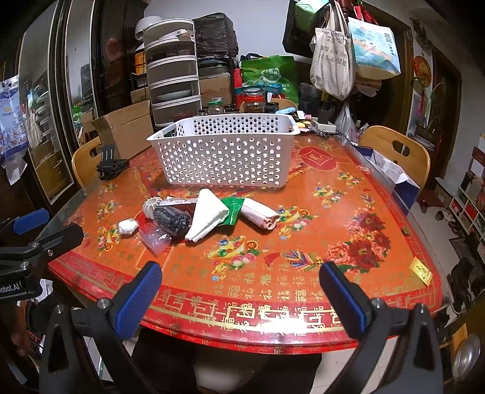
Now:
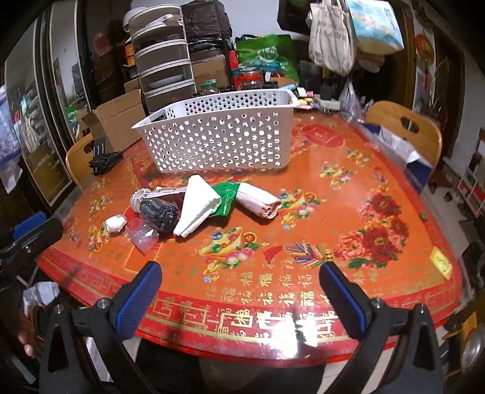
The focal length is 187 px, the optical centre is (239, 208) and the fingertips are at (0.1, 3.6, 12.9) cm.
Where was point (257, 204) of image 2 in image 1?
[259, 217]
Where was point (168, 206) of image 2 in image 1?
[182, 214]
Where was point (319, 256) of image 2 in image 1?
[310, 261]
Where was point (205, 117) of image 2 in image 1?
[217, 137]
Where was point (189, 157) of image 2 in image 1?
[199, 172]
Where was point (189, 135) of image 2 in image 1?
[201, 153]
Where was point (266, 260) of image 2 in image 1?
[266, 264]
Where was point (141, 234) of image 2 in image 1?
[154, 237]
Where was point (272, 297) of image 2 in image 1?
[271, 293]
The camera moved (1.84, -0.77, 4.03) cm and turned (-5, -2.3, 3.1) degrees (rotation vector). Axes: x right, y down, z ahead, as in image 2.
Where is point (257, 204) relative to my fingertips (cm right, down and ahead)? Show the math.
In image 1: (259, 217)
Lens distortion: small
With the camera's turn undone = (259, 217) rotated by (5, 2.3, -3.1) degrees = (267, 199)
Parallax in x = 267 − 257 = 10 px
Pixels from centre = 267 − 239 = 28 px
Depth = (focal length × move right − pixels from centre × move ahead) / parallax = (187 × 1.84 − 28 × 4.03) / 10 = (344.08 − 112.84) / 10 = 231.24 / 10 = 23.1 cm
Right of the camera = (x − centre x) × depth / focal length = (257 − 239) × 23.1 / 187 = 2.2 cm
Down from the camera = (y − centre y) × depth / focal length = (204 − 208) × 23.1 / 187 = -0.5 cm
Offset = (right, down, depth) − fingertips = (2.2, -0.5, 23.1) − (0.1, 3.6, 12.9) = (2.1, -4.1, 10.2) cm
Would closing now pinch that exact spot? no
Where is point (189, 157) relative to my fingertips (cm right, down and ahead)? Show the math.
In image 1: (199, 172)
Lens distortion: small
With the camera's turn undone = (199, 172) rotated by (5, 2.3, -3.1) degrees = (204, 157)
Parallax in x = 204 − 189 = 15 px
Pixels from centre = 204 − 239 = -35 px
Depth = (focal length × move right − pixels from centre × move ahead) / parallax = (187 × 1.84 − (-35) × 4.03) / 15 = (344.08 − (-141.05)) / 15 = 485.13 / 15 = 32.3 cm
Right of the camera ≈ -9.1 cm
Down from the camera ≈ -9.3 cm
Offset = (right, down, depth) − fingertips = (-9.1, -9.3, 32.3) − (0.1, 3.6, 12.9) = (-9.2, -12.9, 19.4) cm
Would closing now pinch that exact spot? no
